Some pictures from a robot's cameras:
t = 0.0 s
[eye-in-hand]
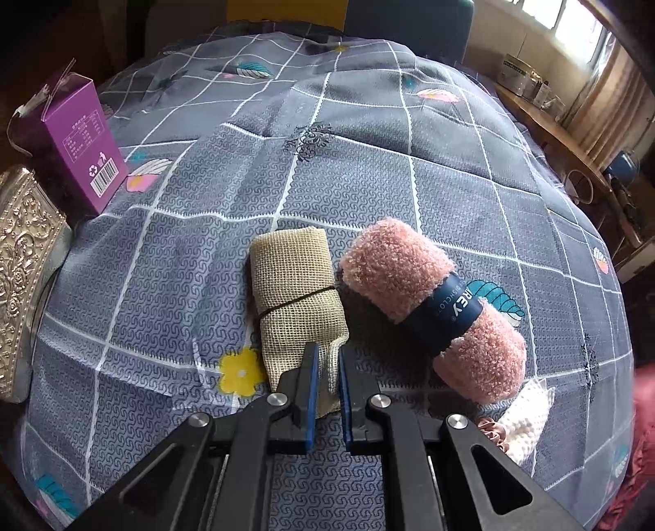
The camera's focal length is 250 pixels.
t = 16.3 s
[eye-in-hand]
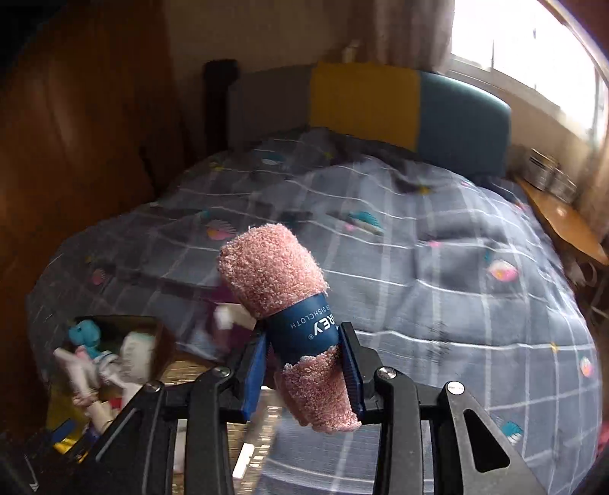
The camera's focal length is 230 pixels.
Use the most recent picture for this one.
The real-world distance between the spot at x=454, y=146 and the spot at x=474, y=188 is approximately 23 cm.
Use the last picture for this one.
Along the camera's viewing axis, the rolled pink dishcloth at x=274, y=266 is 12 cm out.
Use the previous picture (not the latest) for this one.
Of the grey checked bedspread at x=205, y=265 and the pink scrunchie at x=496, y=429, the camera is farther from the grey checked bedspread.
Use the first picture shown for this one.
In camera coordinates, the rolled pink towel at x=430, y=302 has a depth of 12 cm.
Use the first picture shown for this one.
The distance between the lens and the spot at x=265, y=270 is 14 cm.
